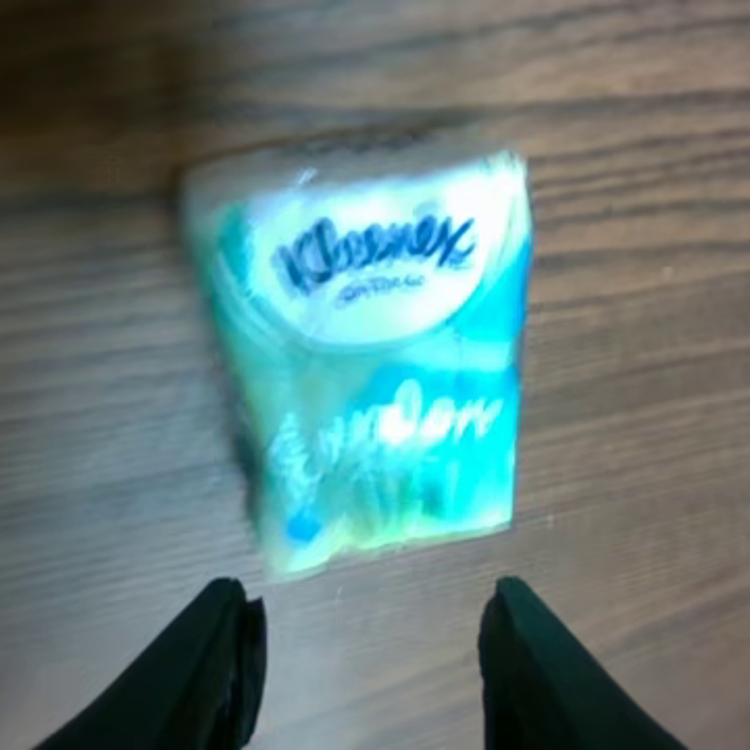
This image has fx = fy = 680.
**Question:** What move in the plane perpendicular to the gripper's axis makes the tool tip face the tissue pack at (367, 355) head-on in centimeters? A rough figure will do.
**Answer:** right by 0 and up by 3

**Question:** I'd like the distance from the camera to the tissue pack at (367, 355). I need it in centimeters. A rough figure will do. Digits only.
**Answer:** 10

